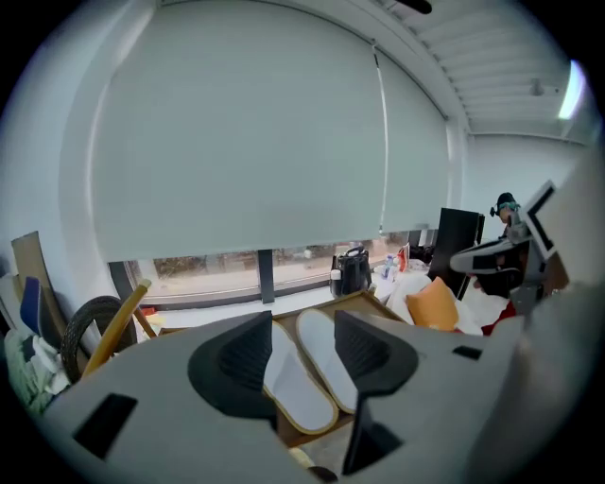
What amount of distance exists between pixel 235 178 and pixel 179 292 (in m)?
0.831

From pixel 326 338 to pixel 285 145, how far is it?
771 millimetres

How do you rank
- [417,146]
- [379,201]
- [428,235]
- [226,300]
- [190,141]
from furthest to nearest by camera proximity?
[428,235] → [417,146] → [379,201] → [226,300] → [190,141]

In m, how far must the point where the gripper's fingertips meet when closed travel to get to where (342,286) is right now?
0.819

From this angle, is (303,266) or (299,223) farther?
(303,266)

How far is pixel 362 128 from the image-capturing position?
0.731 metres

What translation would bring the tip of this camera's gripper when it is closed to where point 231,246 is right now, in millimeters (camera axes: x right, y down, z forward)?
(-337, -35, 514)

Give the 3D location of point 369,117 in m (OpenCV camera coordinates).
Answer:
(0.451, -0.841, 0.729)

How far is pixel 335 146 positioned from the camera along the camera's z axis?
697 mm

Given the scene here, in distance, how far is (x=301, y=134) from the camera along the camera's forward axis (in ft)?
2.005

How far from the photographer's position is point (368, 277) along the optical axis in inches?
34.19

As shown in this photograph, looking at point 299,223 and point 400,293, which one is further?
point 400,293

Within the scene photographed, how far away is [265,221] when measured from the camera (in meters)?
0.659

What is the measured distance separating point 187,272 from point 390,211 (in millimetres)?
1546

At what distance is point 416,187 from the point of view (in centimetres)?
111.9

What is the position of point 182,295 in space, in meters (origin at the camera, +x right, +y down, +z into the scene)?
(-0.770, 0.344, 0.735)

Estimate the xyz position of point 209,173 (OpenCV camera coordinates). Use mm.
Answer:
(-392, -292, 509)

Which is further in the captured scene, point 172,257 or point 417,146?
point 417,146

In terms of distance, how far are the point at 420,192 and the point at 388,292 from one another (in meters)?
1.068

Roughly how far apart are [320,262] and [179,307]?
1087 mm

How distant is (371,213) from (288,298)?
0.805 m

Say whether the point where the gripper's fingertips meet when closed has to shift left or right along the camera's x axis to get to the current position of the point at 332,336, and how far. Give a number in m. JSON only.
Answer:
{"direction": "right", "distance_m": 0.068}

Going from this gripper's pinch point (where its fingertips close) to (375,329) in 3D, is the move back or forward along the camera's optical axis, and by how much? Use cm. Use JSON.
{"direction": "back", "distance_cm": 5.0}

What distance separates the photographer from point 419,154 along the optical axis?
1049 mm

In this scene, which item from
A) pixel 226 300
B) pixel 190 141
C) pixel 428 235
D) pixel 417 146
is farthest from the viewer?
pixel 428 235

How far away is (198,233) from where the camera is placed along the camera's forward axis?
553mm

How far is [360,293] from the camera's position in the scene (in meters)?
0.472
